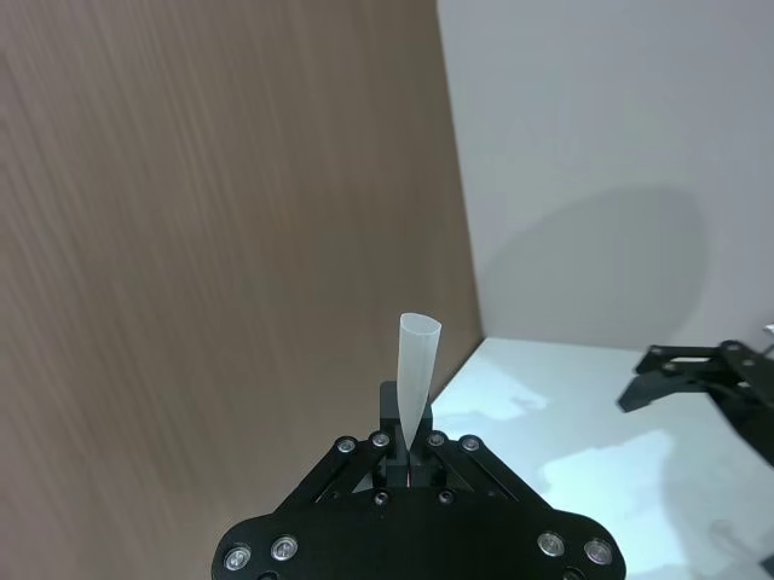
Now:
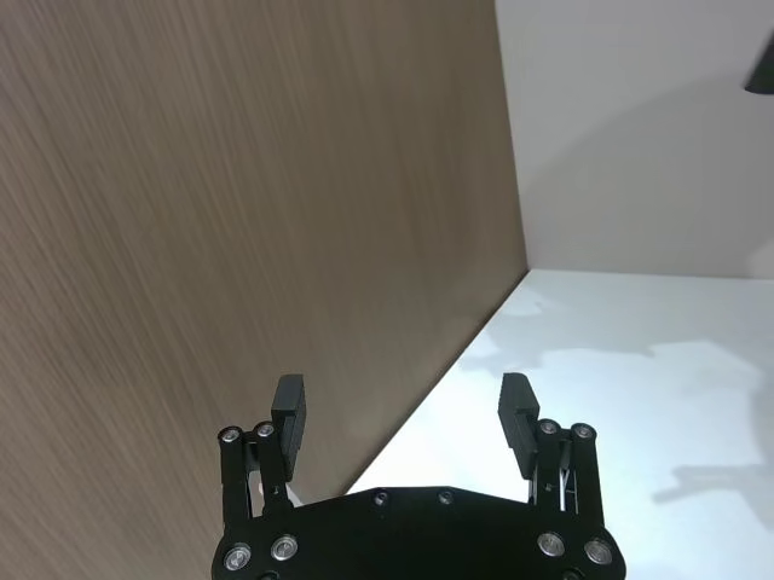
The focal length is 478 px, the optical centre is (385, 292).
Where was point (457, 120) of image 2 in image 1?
[417, 212]
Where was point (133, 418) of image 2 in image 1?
[124, 483]
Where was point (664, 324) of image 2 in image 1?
[597, 394]
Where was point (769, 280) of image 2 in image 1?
hidden
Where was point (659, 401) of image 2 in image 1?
[586, 466]
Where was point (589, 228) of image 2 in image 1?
[536, 303]
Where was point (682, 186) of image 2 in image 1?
[612, 272]
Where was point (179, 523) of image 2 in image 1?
[155, 577]
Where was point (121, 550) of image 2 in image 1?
out of view
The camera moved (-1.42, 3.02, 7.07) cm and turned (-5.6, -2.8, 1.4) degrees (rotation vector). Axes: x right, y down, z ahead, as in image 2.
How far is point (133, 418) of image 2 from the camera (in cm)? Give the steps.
Same point in image 1: (124, 483)
Lens distortion: small
Corrected for the turn = (124, 483) rotated by (5.6, 2.8, -1.4) degrees = (165, 432)
Shift in x = 165 - 133 = 32 px
Pixels from centre = 165 - 385 = -220 px
Depth = (focal length × move right - pixels from centre × move ahead) / shift = (478 × (-1.42) - (-220) × 7.07) / 32 = (-678.76 - (-1555.4)) / 32 = 876.64 / 32 = 27.4 cm
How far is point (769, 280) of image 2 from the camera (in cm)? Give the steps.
Same point in image 1: hidden, so can't triangulate
Depth ≈ 60.5 cm
